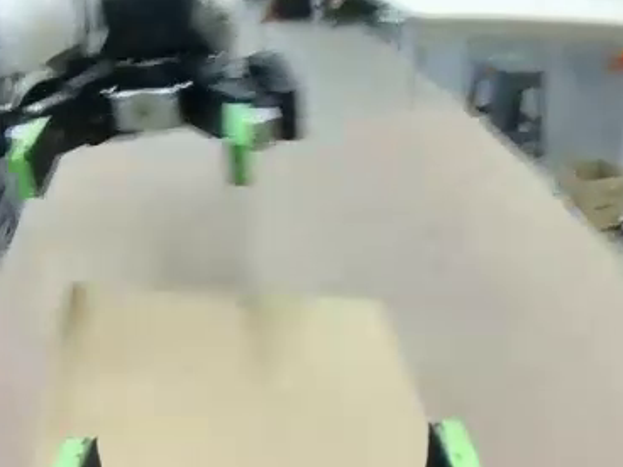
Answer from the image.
[request] Farther one, the lid located at 236,423 or point 478,26?
[reply] point 478,26
[request] Is point 398,132 out past 50 cm from the camera?
[reply] yep
[request] is point 496,110 behind point 183,131 depth-wise
[reply] yep
[request] Guess how far point 579,364 is from the lens. I need it in centimetres. Digits only.
[reply] 43.1
[request] What's the camera depth reading for point 327,241 (centimetres)? Digits only.
[reply] 57.4
[request] distance camera point 386,41
I need it in centimetres. Digits only.
[reply] 392.1
